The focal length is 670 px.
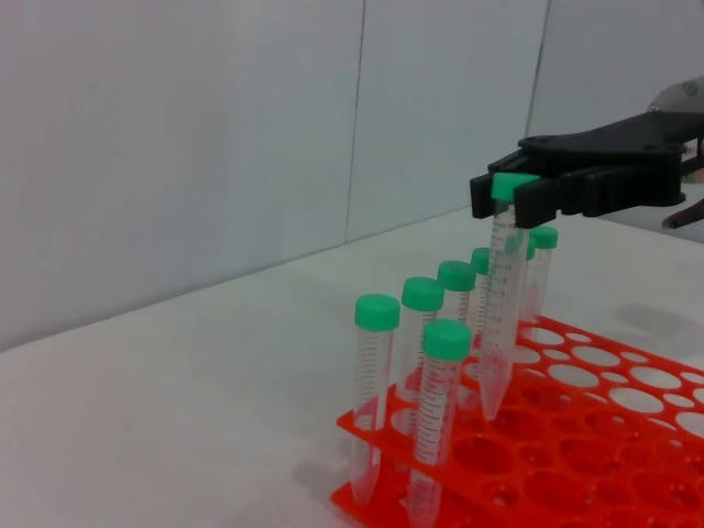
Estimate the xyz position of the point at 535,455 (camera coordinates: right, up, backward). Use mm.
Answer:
(93, -92, -328)

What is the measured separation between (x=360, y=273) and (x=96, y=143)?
0.937ft

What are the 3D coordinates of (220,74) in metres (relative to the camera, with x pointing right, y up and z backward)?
(-0.101, 0.158, -0.551)

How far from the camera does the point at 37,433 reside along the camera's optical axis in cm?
39.9

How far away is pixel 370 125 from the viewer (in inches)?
28.30

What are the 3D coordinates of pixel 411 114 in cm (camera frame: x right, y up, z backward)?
(7.7, 17.4, -77.0)

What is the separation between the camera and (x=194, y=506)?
0.35m

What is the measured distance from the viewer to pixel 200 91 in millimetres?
543

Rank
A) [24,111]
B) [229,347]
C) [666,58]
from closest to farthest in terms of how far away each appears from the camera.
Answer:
1. [24,111]
2. [229,347]
3. [666,58]

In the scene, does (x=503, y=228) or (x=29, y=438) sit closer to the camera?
(x=503, y=228)

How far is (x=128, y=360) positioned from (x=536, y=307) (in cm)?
29.0

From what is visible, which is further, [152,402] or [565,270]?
[565,270]

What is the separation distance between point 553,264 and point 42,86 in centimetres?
53.6

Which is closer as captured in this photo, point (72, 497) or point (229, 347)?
point (72, 497)

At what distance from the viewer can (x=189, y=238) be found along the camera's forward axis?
58.4 centimetres

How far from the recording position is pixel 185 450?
394mm

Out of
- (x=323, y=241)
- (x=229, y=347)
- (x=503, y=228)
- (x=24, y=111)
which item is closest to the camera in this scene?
(x=503, y=228)

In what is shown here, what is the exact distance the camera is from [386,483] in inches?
14.07

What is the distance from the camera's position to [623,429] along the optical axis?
13.96 inches

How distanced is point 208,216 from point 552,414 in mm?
350

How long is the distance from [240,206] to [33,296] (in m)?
0.20

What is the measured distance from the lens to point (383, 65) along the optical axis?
0.70 meters

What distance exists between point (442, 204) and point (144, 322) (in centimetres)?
46.9
